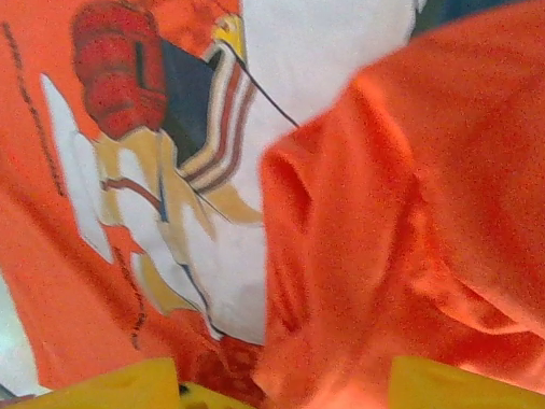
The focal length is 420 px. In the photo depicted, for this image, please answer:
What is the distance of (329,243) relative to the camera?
0.458ft

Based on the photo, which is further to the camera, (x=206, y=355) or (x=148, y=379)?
(x=206, y=355)

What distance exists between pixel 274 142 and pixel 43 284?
0.903ft

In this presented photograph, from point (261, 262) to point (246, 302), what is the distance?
0.028 metres

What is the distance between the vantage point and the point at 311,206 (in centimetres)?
14.4

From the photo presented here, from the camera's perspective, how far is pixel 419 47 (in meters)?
0.123

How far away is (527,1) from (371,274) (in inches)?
3.37

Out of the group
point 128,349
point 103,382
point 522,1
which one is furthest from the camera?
point 128,349

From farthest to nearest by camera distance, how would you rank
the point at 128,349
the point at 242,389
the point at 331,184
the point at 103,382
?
the point at 128,349 → the point at 242,389 → the point at 331,184 → the point at 103,382

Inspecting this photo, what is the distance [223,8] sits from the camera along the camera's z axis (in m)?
0.163

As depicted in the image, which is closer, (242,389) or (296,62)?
(296,62)

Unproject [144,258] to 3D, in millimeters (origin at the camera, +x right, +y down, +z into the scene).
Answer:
(-75, 32, 247)

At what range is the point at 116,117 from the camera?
222 mm

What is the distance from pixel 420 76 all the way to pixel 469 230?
4.5 cm

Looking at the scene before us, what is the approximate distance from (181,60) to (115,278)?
15.6cm

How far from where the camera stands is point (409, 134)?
11.8cm

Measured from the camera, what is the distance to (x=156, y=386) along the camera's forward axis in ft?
0.257

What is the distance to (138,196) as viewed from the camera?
233 millimetres

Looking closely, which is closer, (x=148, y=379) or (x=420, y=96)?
(x=148, y=379)

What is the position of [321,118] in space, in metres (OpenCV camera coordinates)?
(0.017, -0.030, 0.149)

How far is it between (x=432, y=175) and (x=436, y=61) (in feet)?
0.106

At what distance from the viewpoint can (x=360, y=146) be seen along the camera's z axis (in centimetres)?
12.9

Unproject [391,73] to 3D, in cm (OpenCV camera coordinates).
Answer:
(3.4, -3.8, 12.3)
